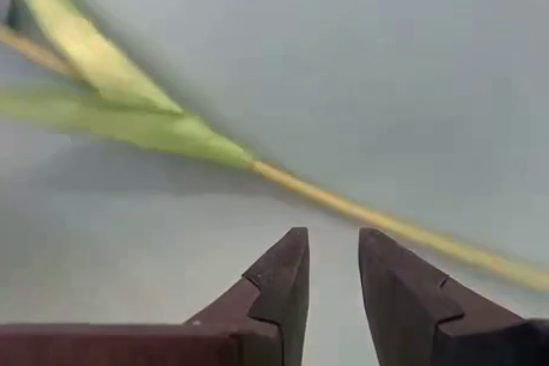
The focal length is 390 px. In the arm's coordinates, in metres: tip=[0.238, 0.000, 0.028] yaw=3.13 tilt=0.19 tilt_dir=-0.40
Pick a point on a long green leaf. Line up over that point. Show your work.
Long green leaf: pixel (69, 110)
Where the gripper would land: (347, 203)
Offset right in the image ≈ -0.109 m
Offset up in the image ≈ 0.034 m
Image right, in the arm's axes = (cos(yaw), sin(yaw)) = (cos(3.13), sin(3.13)) = (-1.000, 0.012)
Image up, in the arm's axes = (-sin(yaw), cos(yaw)) = (-0.012, -1.000)
Move = offset right · image right + offset up · image up = -0.109 · (-1.000, 0.012) + 0.034 · (-0.012, -1.000) = (0.109, -0.035) m
Target = tip + move = (0.238, 0.000) + (0.109, -0.035) = (0.347, -0.035) m
Distance to move = √(0.109² + (-0.035)²) = 0.114 m
Lined up before the move (within 0.02 m)? 0.114 ≥ 0.02, so no
